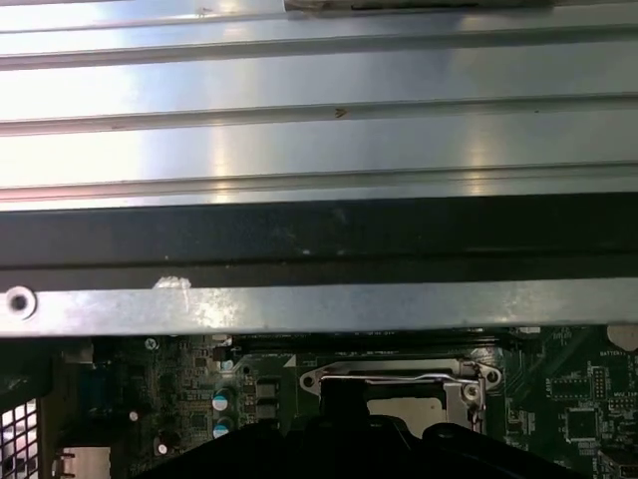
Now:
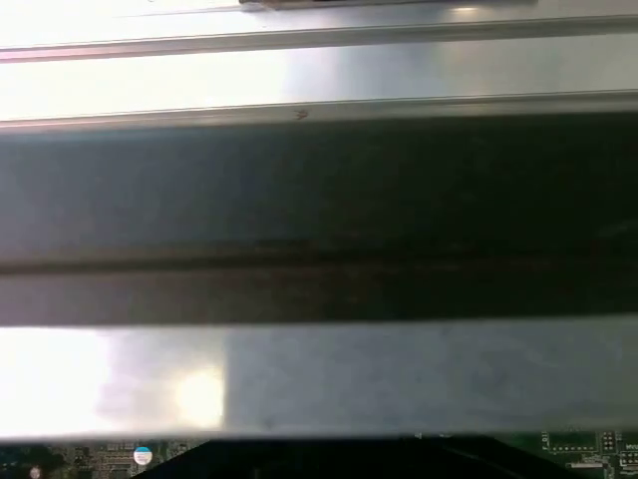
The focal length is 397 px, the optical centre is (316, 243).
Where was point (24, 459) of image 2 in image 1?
[120, 406]
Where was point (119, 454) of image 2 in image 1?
[197, 403]
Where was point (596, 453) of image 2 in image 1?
[590, 400]
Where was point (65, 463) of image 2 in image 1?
[153, 410]
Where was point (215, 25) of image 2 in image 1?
[264, 31]
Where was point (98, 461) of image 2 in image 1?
[180, 408]
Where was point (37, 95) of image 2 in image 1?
[105, 95]
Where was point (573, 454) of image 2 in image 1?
[571, 401]
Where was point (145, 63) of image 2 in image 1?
[201, 66]
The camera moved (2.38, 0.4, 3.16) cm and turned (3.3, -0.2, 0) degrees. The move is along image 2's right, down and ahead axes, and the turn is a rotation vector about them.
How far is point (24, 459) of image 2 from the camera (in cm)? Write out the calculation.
Same point in image 1: (120, 406)
Lens distortion: small
Without the rotation = (120, 406) rotated by (-3.3, 0.2, 0) degrees = (117, 433)
Parallax in x = 117 − 24 = 93 px
Pixels from centre = 117 − 316 = -199 px
Depth = (focal length × move right − pixels from centre × move ahead) ÷ parallax = (397 × 2.38 − (-199) × 3.16) ÷ 93 = (944.86 − (-628.84)) ÷ 93 = 1573.7 ÷ 93 = 16.9 cm
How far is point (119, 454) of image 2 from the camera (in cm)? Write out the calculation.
Same point in image 1: (197, 403)
Lens distortion: small
Without the rotation = (197, 403) rotated by (-3.3, 0.2, 0) degrees = (195, 430)
Parallax in x = 195 − 119 = 76 px
Pixels from centre = 195 − 316 = -121 px
Depth = (focal length × move right − pixels from centre × move ahead) ÷ parallax = (397 × 2.38 − (-121) × 3.16) ÷ 76 = (944.86 − (-382.36)) ÷ 76 = 1327.22 ÷ 76 = 17.5 cm
